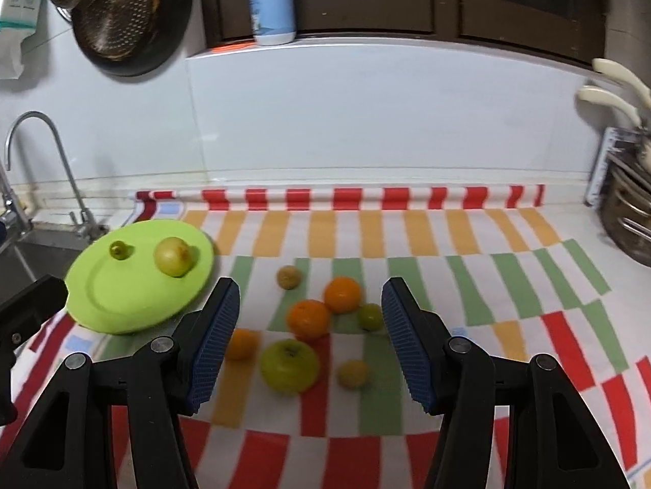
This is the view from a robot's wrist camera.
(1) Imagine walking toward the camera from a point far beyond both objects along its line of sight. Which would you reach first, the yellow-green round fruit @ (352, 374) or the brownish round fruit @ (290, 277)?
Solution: the brownish round fruit
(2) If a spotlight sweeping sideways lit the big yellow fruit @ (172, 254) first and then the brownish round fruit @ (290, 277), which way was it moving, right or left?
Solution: right
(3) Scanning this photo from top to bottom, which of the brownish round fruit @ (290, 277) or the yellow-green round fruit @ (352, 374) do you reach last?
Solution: the yellow-green round fruit
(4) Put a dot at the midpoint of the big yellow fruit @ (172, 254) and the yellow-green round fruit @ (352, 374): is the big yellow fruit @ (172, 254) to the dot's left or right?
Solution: left
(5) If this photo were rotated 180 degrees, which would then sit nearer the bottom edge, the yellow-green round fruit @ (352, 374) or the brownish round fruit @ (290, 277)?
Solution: the brownish round fruit
